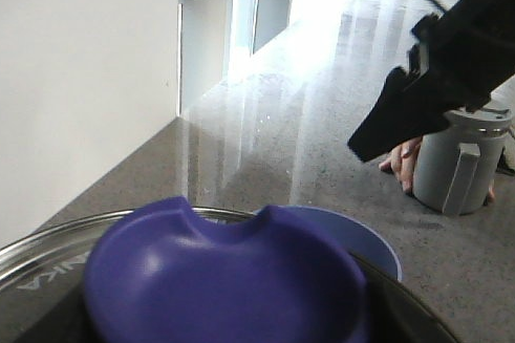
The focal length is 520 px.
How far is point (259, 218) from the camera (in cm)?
13.0
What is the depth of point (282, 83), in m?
0.993
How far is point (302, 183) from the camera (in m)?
0.666
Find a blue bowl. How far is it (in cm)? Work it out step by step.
Location: (241, 316)
Endpoints: (84, 296), (366, 319)
Size in pixels = sqrt((366 - 84)^2 + (319 - 296)^2) = 283 px
Physical size: about 5.6 cm
Distance from the camera = focal length * physical size / size in pixels = 520 * 5.6 / 283 = 10.3 cm
